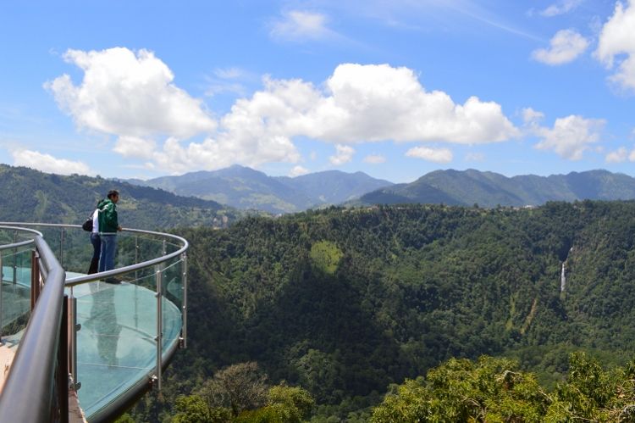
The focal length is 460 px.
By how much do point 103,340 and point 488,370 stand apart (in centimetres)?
1852

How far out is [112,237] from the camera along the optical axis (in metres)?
8.15

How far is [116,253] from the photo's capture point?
8383 millimetres

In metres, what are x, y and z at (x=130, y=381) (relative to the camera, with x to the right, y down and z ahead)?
(-1.70, 1.54, 4.21)

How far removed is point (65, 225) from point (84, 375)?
702cm

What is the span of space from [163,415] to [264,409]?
45.5 metres

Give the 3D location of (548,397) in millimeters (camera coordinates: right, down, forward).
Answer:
(7379, 5931, 14766)

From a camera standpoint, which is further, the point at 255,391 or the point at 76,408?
the point at 255,391

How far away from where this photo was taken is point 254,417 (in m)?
31.5

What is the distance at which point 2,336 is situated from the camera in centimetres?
481

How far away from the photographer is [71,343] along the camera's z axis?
124 inches

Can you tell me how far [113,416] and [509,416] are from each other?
39.6 ft

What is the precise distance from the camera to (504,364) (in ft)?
74.8

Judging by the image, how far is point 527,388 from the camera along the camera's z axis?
52.2 ft

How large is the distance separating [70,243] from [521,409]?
12187mm

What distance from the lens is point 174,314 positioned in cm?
578

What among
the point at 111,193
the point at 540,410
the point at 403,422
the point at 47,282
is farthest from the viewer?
the point at 403,422

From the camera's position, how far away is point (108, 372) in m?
3.81

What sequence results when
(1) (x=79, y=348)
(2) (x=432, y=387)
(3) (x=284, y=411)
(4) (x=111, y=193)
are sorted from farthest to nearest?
(3) (x=284, y=411) → (2) (x=432, y=387) → (4) (x=111, y=193) → (1) (x=79, y=348)

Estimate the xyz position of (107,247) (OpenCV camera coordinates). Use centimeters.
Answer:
(-369, 64, 813)

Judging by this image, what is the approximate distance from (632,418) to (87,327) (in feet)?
41.1

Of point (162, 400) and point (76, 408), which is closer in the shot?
point (76, 408)

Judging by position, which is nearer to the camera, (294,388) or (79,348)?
(79,348)
